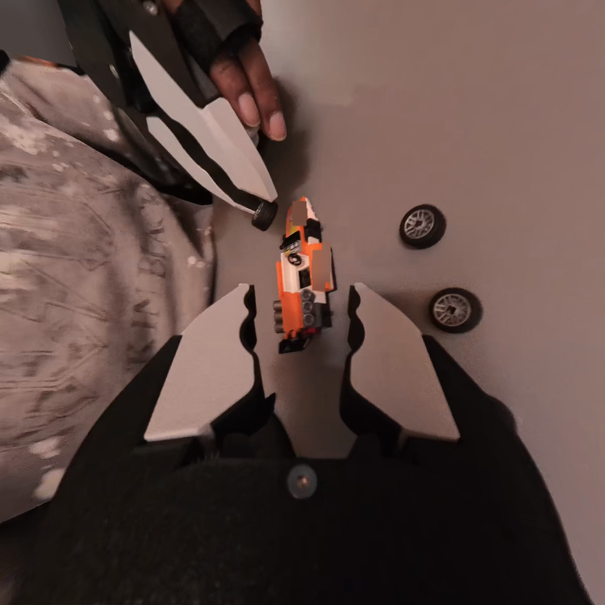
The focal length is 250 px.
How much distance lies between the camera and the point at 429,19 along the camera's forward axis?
0.144 meters

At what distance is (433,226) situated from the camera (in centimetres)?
12.4

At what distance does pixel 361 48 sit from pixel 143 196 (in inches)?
10.39

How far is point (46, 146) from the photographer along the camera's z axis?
0.824ft

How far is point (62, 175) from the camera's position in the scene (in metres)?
0.251

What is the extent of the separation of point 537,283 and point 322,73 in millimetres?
223

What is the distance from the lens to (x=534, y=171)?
105 mm

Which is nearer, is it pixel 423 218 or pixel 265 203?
pixel 423 218

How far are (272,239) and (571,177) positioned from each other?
19.2cm

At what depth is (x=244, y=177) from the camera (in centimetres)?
14.6

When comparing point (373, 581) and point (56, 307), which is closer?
point (373, 581)

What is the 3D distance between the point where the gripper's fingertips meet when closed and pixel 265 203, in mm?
62

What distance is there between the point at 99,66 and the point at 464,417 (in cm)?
23.9

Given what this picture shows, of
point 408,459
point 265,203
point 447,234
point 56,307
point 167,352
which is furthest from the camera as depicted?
point 56,307

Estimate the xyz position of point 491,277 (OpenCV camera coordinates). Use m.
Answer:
(0.084, -0.011, 0.113)

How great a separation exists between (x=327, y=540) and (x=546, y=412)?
0.104 metres

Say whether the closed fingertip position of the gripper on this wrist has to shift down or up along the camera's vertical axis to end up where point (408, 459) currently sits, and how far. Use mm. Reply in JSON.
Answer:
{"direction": "down", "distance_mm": 47}

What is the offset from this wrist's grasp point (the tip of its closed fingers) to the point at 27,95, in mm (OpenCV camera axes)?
(-282, -203, 116)

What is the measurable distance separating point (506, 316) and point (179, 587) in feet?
0.430

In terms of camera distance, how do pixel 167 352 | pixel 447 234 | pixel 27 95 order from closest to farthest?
pixel 167 352
pixel 447 234
pixel 27 95

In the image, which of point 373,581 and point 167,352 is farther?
point 167,352

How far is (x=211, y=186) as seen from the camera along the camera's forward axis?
17.4 centimetres

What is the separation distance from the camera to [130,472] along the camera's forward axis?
0.054 m

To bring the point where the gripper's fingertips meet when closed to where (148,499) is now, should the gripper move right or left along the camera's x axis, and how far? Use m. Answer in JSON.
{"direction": "left", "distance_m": 0.028}

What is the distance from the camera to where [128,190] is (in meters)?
0.289

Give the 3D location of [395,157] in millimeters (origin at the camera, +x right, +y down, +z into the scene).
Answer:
(56, -87, 152)

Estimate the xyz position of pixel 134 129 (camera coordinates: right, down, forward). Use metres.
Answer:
(-0.211, -0.217, 0.319)
